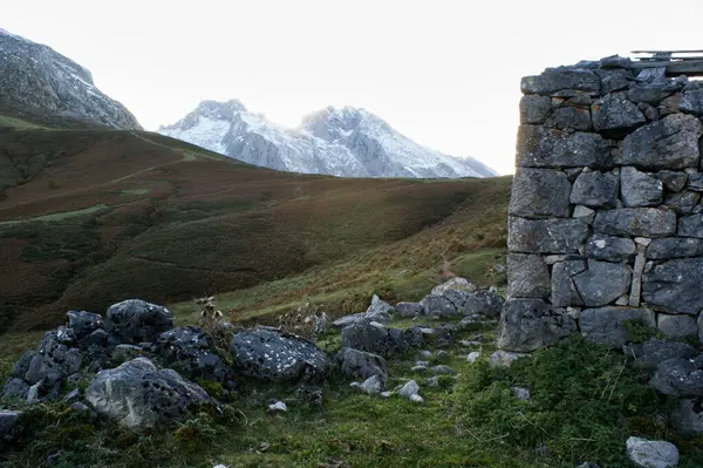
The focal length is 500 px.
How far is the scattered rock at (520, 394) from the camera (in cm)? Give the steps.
Edge pixels: (512, 392), (530, 395)
True size ≈ 33.0 cm
Size in the image = √((530 - 512)² + (395 - 392)²) = 18 px
Depth = focal length × true size / size in the image = 500 × 33.0 / 18 = 916.7 cm
